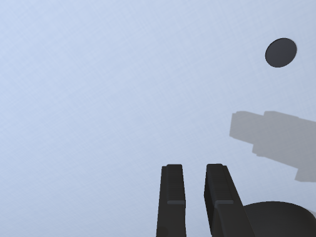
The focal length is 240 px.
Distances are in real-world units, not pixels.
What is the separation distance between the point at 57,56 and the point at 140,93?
0.063 meters

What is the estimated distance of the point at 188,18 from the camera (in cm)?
15.0

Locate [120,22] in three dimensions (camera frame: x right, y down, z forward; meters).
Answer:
(-0.024, -0.062, 0.154)

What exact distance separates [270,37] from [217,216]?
120mm

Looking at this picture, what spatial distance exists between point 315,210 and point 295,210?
0.092 feet

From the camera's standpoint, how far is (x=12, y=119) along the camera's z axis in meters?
0.198

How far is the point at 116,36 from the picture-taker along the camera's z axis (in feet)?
0.520

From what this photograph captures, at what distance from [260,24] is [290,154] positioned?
115mm

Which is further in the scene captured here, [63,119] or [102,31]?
[63,119]

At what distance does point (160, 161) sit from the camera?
214mm

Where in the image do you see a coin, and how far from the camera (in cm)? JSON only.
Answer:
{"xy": [281, 52], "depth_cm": 15.7}

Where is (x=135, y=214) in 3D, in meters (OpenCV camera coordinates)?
(-0.024, 0.101, 0.255)

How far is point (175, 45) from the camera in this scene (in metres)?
0.160

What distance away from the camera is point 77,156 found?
0.215m

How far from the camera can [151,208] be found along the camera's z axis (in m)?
0.248

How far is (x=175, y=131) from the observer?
0.196 m
